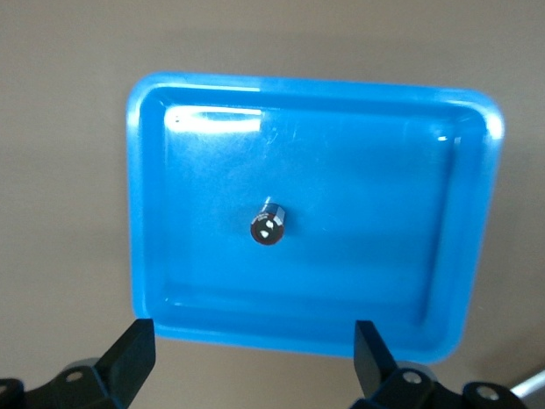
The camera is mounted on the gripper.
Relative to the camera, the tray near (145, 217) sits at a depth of 13 inches.
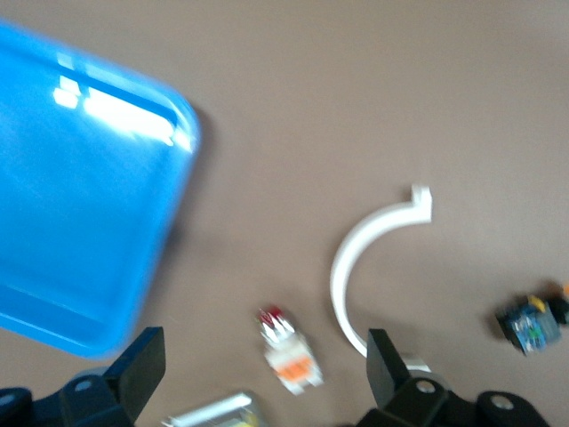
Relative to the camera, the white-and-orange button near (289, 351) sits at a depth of 13 inches.
